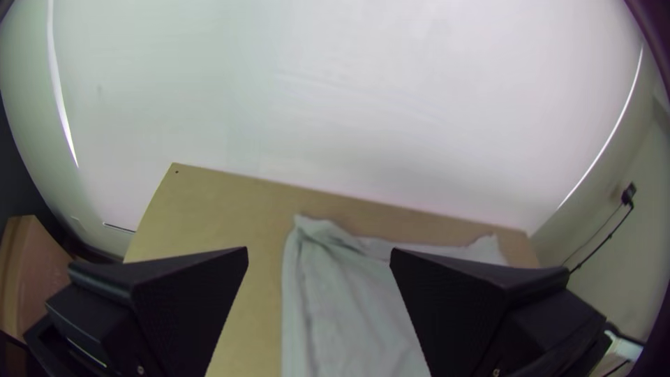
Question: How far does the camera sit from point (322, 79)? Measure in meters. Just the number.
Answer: 0.379

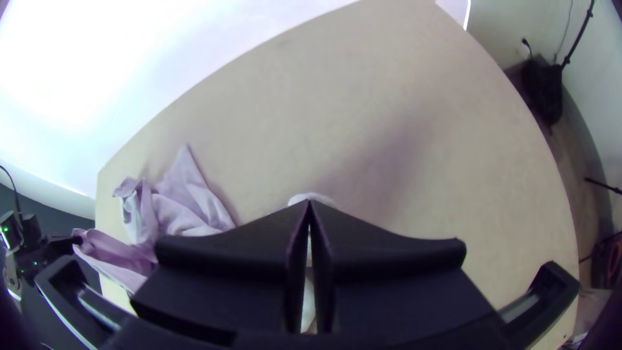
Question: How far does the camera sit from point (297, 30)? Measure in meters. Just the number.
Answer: 0.398

